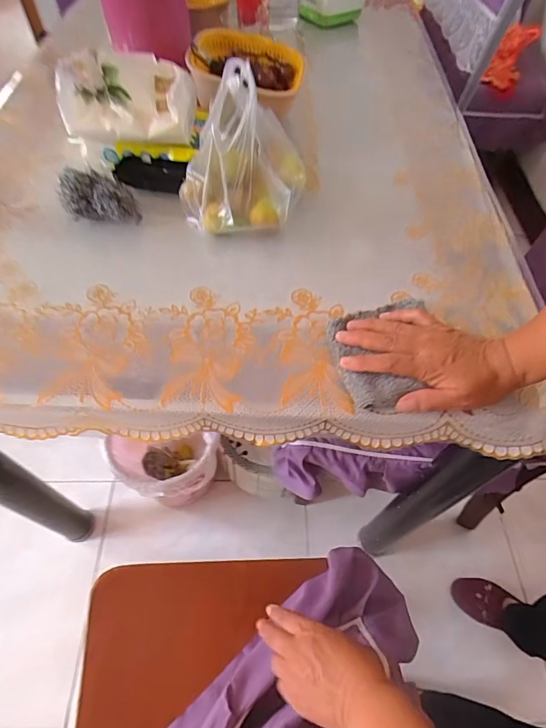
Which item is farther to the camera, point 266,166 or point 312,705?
point 266,166

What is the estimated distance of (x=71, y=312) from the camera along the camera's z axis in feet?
1.509

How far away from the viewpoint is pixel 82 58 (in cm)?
51.0

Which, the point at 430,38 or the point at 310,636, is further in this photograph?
the point at 430,38

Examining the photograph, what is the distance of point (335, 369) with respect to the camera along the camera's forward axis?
16.71 inches

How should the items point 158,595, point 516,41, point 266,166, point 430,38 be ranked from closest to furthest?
1. point 266,166
2. point 158,595
3. point 430,38
4. point 516,41

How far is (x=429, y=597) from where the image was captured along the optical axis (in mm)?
991

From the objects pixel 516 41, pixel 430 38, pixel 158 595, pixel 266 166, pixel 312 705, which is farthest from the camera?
pixel 516 41

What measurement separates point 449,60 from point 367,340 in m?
0.885

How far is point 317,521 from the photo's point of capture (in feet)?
3.378

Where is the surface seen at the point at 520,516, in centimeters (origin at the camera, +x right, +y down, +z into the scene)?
(61.7, 38.0, 102.4)

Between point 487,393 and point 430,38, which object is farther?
point 430,38

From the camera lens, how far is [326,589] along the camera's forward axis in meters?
0.563

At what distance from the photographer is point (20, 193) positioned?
0.593 m

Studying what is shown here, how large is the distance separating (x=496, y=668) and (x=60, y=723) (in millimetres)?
925

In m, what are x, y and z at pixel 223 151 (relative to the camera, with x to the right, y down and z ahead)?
(-0.054, -0.231, 0.447)

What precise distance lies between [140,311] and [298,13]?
2.693ft

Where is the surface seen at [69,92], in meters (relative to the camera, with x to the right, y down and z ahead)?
(-0.260, -0.347, 0.527)

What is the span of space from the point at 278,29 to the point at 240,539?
111.8 centimetres

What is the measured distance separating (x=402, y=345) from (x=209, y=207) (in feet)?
0.940

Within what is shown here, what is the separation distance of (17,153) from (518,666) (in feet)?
4.573

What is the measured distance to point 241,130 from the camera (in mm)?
428

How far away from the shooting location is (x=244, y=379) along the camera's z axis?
1.380 ft
